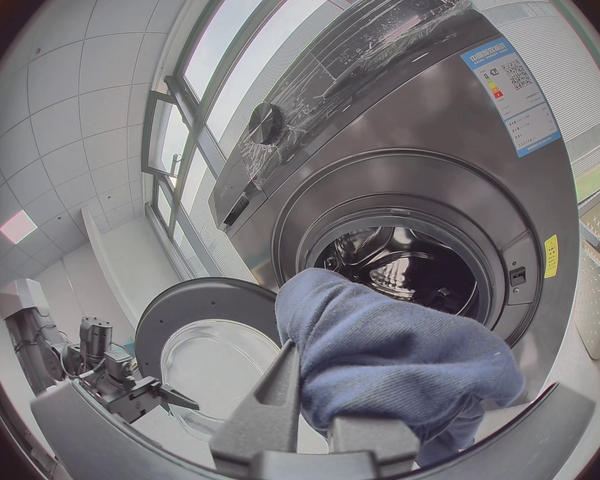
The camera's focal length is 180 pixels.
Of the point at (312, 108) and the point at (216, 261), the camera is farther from the point at (216, 261).
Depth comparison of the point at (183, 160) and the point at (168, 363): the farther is the point at (183, 160).
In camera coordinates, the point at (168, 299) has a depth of 29.9 centimeters.
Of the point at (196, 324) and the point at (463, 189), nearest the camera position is the point at (463, 189).
